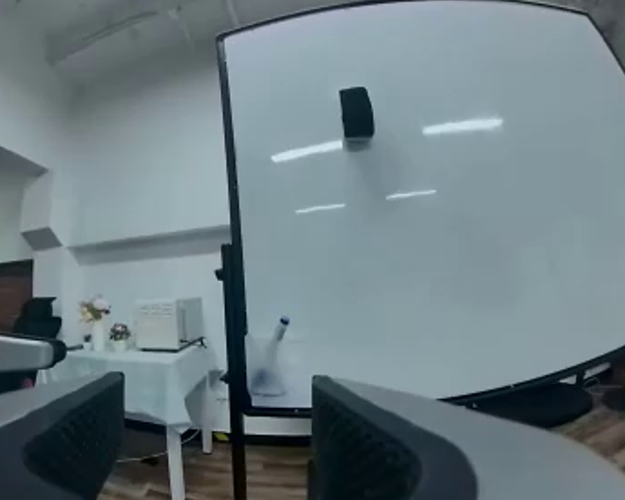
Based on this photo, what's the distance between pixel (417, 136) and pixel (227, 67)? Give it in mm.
about 465 mm
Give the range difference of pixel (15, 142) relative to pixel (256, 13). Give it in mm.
about -609 mm
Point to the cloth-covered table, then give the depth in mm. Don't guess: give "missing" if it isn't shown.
(147, 388), 1010 mm
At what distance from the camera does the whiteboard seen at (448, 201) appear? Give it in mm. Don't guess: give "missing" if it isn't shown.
about 527 mm
